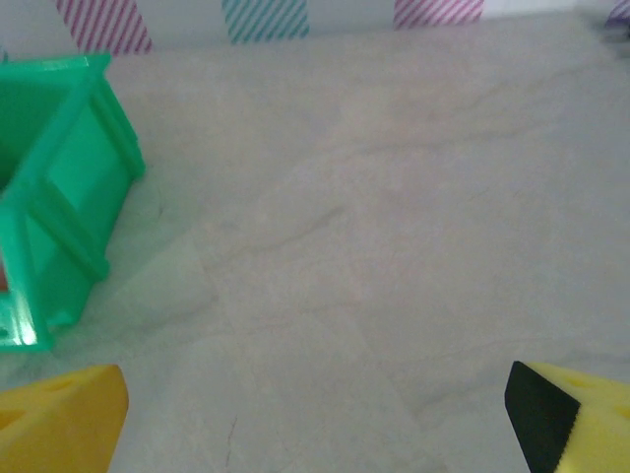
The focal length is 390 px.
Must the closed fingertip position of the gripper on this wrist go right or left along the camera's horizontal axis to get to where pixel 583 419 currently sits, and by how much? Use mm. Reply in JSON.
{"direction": "right", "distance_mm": 47}

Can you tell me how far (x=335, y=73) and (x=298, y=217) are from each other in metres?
0.176

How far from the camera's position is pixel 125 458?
0.172 metres

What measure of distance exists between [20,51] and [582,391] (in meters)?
0.579

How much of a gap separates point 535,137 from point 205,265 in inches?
9.63

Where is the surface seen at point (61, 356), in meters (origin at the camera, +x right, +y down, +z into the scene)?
(-0.134, 0.064, 0.206)

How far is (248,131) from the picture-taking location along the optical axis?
0.313 meters

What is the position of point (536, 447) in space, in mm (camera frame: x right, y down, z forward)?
(49, 45, 82)

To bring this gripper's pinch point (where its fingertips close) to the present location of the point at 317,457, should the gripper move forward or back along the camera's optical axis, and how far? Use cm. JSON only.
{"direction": "forward", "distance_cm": 7.2}

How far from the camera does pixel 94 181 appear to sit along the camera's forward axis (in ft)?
0.770

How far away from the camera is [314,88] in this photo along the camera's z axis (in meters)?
0.343

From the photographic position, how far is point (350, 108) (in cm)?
31.8

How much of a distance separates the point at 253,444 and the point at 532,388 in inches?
5.04

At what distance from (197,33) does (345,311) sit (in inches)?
14.24

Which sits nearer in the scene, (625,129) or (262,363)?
(262,363)

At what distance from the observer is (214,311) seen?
0.700 ft

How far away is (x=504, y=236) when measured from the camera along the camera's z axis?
225 millimetres

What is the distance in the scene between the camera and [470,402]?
6.77 inches

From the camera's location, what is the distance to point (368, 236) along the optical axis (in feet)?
0.771

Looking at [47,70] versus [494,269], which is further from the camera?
[47,70]

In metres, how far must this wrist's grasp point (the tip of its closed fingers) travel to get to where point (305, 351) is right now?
0.104

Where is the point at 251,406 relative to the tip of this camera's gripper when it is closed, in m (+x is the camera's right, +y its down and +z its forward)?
(-0.029, 0.044, 0.088)

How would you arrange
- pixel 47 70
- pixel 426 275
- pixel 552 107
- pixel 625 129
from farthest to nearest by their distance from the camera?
pixel 552 107, pixel 625 129, pixel 47 70, pixel 426 275

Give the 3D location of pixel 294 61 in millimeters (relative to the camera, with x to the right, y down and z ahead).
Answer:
(-15, -172, 375)

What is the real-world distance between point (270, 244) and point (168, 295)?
66 mm

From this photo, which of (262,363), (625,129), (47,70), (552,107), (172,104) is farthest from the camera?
(172,104)
